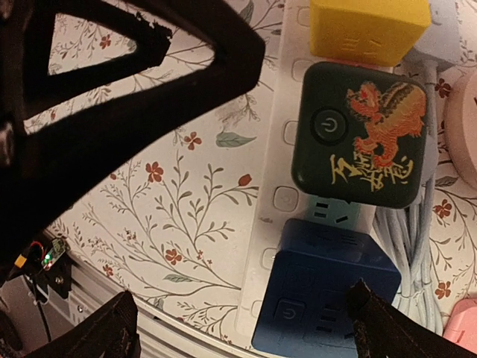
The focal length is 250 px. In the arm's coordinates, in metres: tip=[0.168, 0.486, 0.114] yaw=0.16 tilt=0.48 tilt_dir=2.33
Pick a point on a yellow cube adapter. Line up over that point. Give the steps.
Yellow cube adapter: pixel (365, 31)
Going straight down, the gripper lands at: (273, 251)
Error right in the picture ~ 0.057 m
Error up in the picture ~ 0.122 m
Picture right, in the arm's axes = (cos(yaw), sin(yaw)) = (cos(0.16), sin(0.16)) = (0.987, 0.159)
Picture up, in the arm's axes = (-sin(yaw), cos(yaw)) = (-0.159, 0.987)
Move = error right * picture right + error up * picture up = 0.057 * (0.987, 0.159) + 0.122 * (-0.159, 0.987) = (0.037, 0.129) m
New position = tip + move = (0.168, 0.486) + (0.037, 0.129) = (0.205, 0.615) m
Length of the move = sqrt(0.037**2 + 0.129**2) = 0.134 m
Lined up before moving (within 0.02 m)? 0.134 >= 0.02, so no
